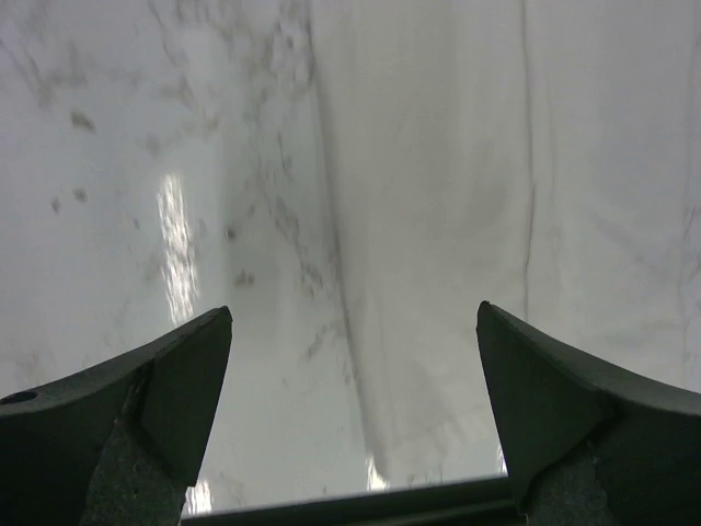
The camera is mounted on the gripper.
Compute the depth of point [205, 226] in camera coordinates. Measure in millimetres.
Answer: Around 215 mm.
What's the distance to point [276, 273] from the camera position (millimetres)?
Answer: 227 mm.
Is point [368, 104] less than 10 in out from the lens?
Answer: Yes
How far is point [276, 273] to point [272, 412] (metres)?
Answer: It comes to 0.080 m.
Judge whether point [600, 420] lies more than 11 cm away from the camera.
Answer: No
